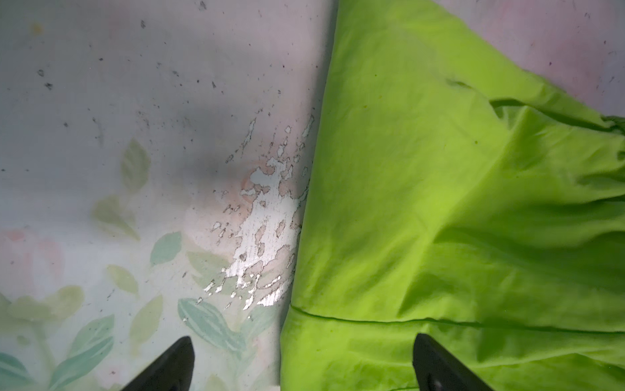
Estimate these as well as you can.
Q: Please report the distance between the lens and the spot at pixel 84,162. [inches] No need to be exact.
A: Approximately 5 inches
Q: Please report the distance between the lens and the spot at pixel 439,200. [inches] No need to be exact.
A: Approximately 7 inches
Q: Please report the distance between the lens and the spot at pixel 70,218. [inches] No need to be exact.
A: Approximately 5 inches
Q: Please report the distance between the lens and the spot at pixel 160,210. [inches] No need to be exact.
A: Approximately 6 inches
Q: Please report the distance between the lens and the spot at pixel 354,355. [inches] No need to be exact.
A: Approximately 7 inches
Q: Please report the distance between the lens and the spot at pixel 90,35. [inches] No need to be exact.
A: Approximately 5 inches
